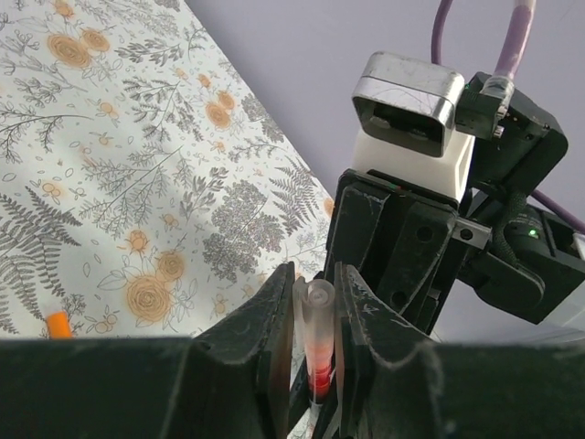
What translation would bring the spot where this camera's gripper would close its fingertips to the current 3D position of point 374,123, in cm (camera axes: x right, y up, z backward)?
(2.7, 6.4, -2.8)

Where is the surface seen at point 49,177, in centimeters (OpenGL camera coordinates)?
(-20.5, 3.5, -34.9)

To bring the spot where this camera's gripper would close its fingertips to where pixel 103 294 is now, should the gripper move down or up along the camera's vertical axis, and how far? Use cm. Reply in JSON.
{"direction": "down", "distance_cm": 4.3}

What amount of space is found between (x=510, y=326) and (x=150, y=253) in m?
0.63

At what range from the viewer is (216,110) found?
21.52 inches

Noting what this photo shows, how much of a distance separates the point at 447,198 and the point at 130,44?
445 millimetres

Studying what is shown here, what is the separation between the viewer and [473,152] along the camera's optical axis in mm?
223

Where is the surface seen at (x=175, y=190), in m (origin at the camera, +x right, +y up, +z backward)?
(-0.127, 0.031, -0.439)

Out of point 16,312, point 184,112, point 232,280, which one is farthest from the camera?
point 184,112

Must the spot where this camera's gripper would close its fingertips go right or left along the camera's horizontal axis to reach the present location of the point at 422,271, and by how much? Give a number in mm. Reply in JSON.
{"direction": "right", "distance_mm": 50}

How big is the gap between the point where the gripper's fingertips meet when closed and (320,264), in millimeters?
427

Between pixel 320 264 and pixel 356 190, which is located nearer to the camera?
pixel 356 190

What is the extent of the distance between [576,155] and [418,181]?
0.47 m

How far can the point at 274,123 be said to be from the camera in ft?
2.10

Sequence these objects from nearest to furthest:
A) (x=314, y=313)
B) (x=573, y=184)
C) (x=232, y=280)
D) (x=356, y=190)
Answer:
(x=314, y=313)
(x=356, y=190)
(x=232, y=280)
(x=573, y=184)

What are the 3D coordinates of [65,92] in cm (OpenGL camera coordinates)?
(-21.7, 12.1, -39.4)

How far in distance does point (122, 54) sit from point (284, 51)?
0.24 meters

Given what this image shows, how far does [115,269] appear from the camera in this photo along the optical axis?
0.36 m

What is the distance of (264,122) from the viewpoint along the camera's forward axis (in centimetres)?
62.2

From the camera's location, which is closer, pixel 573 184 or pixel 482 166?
pixel 482 166

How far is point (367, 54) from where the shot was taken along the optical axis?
0.57 meters

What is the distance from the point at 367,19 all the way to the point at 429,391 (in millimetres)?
598

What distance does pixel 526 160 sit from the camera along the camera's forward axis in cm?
21.9

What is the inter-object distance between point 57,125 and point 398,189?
1.081ft

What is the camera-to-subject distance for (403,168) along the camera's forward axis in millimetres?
190

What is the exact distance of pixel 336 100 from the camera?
24.23 inches
